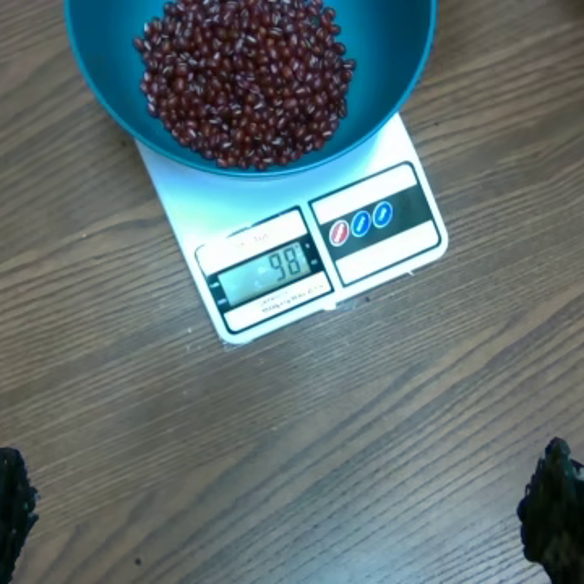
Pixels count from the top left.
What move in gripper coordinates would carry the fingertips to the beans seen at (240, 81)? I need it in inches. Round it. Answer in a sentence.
The fingertips will meet the beans seen at (240, 81) after a gripper-frame move of 1in left, 2in up and 9in forward.
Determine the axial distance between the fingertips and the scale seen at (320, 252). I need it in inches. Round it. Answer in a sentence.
Looking down the gripper's axis, the fingertips are behind the scale seen at (320, 252) by 9in.
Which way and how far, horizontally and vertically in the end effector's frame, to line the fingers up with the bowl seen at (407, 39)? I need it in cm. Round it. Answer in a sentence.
The alignment correction needed for the bowl seen at (407, 39) in the tool frame is 6cm right and 7cm up.
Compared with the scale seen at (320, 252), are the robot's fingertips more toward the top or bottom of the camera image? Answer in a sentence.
The robot's fingertips are nearer the bottom of the camera image than the scale seen at (320, 252).
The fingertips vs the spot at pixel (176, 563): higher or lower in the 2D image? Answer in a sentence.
In the 2D image, the fingertips appear higher than the spot at pixel (176, 563).
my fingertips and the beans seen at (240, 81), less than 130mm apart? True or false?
False
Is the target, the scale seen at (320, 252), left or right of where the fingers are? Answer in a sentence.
Relative to the end effector, the scale seen at (320, 252) falls on the right.
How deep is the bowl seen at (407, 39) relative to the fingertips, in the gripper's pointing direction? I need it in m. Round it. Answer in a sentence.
Counting only the direction the gripper points, the bowl seen at (407, 39) is ahead of the jaw tips by 0.22m.
